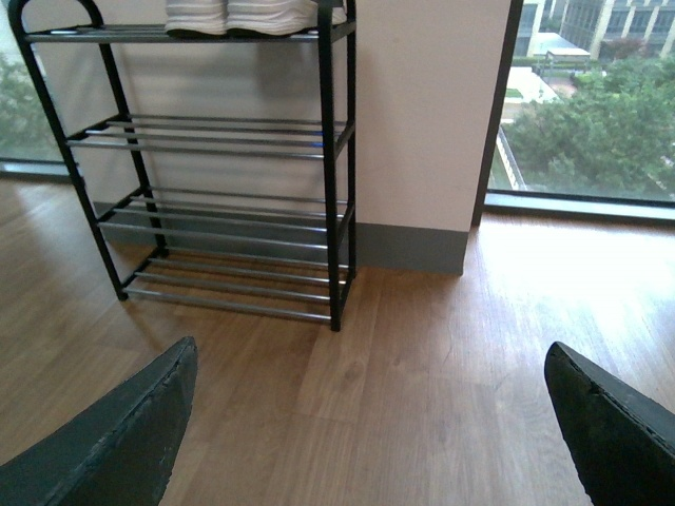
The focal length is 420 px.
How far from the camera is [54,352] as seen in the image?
0.799m

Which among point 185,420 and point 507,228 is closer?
point 185,420

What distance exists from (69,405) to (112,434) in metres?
0.780

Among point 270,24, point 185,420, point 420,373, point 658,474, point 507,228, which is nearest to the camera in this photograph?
point 658,474

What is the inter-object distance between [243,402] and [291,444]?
115mm

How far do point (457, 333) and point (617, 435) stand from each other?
77.1cm

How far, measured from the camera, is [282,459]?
61.1cm

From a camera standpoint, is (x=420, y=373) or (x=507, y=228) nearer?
(x=420, y=373)

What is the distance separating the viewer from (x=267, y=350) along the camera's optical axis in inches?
31.14

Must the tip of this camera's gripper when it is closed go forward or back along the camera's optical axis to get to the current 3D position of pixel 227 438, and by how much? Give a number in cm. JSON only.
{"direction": "forward", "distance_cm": 54.1}

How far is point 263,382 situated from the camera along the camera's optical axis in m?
0.728

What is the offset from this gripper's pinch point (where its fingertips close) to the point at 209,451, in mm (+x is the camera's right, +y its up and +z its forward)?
(-200, -267, 522)

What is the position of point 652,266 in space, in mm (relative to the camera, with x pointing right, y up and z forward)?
(749, -20, 990)

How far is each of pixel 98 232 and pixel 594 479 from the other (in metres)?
0.938

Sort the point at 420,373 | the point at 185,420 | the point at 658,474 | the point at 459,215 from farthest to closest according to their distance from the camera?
the point at 459,215
the point at 420,373
the point at 185,420
the point at 658,474

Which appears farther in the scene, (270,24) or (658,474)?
(270,24)

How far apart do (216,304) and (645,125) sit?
1160 millimetres

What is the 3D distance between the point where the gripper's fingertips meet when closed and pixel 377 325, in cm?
75.4

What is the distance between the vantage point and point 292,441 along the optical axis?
63.5 centimetres

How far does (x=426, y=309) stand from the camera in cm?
88.1

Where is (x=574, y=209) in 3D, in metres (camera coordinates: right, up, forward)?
(0.672, 0.138, 1.185)

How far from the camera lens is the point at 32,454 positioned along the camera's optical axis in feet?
0.209

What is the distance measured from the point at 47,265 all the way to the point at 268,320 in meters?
0.629

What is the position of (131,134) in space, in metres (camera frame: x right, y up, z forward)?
(-0.412, 0.247, 0.832)

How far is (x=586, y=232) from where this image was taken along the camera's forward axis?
1130mm

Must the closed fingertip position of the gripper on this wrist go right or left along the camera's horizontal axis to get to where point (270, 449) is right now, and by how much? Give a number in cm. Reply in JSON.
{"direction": "left", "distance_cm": 10.8}

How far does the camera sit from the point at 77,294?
94.8 cm
